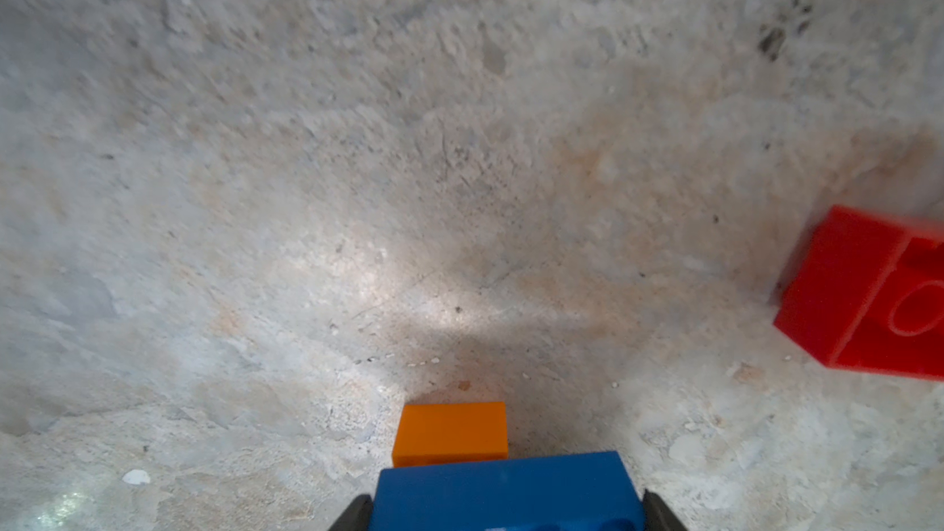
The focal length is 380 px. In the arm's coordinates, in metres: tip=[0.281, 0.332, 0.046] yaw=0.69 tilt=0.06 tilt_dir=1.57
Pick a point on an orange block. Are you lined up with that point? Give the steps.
Orange block: at (450, 433)
Going straight down, the gripper lands at: (502, 510)
Gap right in the picture ≈ -0.013 m
Gap up in the picture ≈ 0.006 m
Picture right, in the arm's axes = (cos(yaw), sin(yaw)) = (cos(0.69), sin(0.69)) = (0.771, 0.637)
Picture up, in the arm's axes = (-sin(yaw), cos(yaw)) = (-0.637, 0.771)
Move = gap right · picture right + gap up · picture up = -0.013 · (0.771, 0.637) + 0.006 · (-0.637, 0.771) = (-0.014, -0.004) m
Goal = tip + move = (0.281, 0.332) + (-0.014, -0.004) = (0.267, 0.328) m
Distance to move = √((-0.014)² + (-0.004)²) = 0.015 m
Lined up (within 0.02 m)? 0.015 < 0.02, so yes
